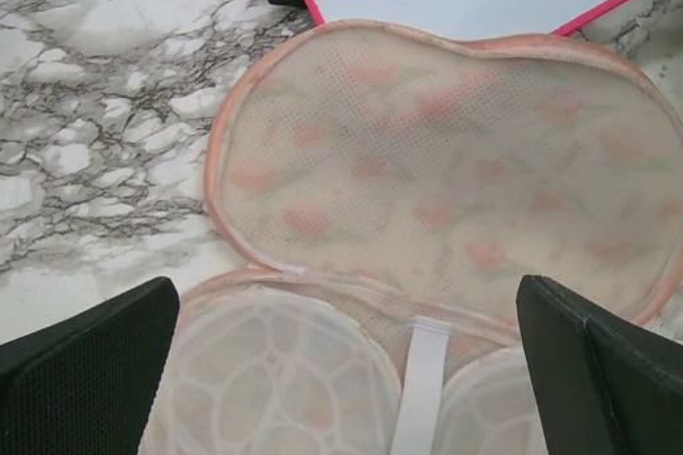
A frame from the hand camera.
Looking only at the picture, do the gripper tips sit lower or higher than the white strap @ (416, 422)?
Higher
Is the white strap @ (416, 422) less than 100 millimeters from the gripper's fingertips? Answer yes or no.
No
